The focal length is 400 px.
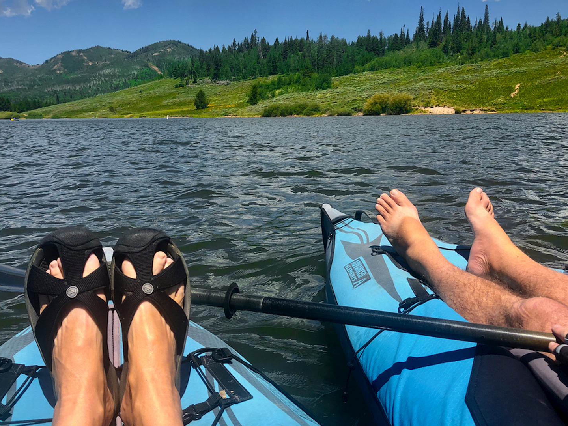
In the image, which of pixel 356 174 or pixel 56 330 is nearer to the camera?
pixel 56 330

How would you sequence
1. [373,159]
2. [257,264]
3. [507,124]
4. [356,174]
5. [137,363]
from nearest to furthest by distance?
[137,363] < [257,264] < [356,174] < [373,159] < [507,124]

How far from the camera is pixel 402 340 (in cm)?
229

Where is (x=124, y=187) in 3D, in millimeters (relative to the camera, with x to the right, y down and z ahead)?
(-3692, -600, 9339)

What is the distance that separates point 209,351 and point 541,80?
76.8 metres

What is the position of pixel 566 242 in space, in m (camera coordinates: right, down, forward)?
(3.75, 0.39, 5.32)

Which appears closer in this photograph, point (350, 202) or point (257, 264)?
point (257, 264)

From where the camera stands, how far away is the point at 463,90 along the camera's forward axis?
64.8 m

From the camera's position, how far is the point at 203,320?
3.82 meters

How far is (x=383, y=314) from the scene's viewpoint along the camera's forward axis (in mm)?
2054

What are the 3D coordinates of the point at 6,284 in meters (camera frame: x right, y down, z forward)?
(-1.83, 0.47, 2.66)

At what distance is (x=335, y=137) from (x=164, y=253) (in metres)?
20.6

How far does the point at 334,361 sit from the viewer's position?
123 inches

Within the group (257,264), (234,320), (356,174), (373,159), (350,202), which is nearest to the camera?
(234,320)

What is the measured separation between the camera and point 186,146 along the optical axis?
61.4ft

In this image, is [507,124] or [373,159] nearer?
[373,159]

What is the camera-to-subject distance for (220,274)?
4691 mm

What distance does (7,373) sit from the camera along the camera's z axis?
2093mm

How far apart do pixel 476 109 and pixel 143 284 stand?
59532 millimetres

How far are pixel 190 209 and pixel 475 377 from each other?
6.20 meters

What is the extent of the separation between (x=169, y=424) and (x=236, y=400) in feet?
1.28

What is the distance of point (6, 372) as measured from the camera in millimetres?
2101

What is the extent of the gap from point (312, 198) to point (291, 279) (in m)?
3.65
